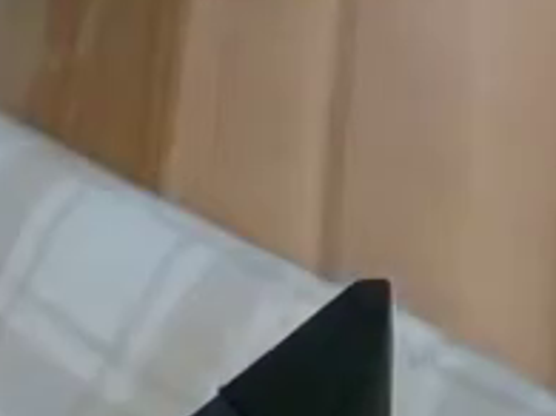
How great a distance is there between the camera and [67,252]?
28.2 centimetres

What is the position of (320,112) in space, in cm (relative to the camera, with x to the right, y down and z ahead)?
(1.4, -2.9, 28.3)

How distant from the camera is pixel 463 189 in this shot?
0.261m

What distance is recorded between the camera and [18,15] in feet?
1.077

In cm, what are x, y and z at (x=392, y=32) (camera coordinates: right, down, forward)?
(3.7, -5.6, 28.9)

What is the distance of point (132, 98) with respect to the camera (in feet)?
0.993

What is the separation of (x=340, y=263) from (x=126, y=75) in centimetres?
9.9

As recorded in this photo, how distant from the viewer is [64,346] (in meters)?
0.271

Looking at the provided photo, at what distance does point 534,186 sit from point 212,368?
0.102 m

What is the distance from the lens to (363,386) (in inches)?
3.10

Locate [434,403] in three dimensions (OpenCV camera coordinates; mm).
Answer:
(41, 51, 239)

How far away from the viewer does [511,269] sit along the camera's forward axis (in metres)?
0.248

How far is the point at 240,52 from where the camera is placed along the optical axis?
0.300m

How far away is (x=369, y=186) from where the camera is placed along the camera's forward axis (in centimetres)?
26.9

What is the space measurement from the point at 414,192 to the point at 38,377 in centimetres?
11.7
